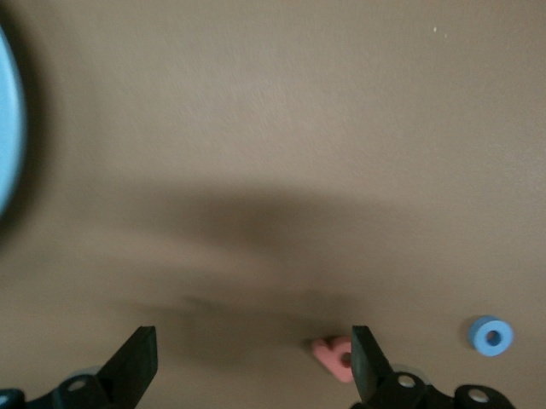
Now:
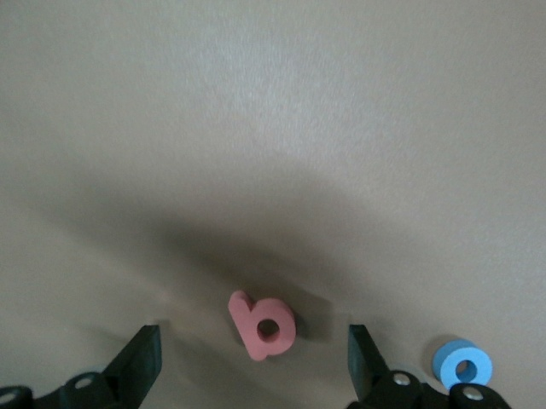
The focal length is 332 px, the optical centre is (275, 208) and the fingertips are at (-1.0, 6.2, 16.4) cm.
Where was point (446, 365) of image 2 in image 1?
[479, 337]
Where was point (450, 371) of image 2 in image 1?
[482, 339]
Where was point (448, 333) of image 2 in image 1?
[477, 309]
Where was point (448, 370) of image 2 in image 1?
[481, 340]
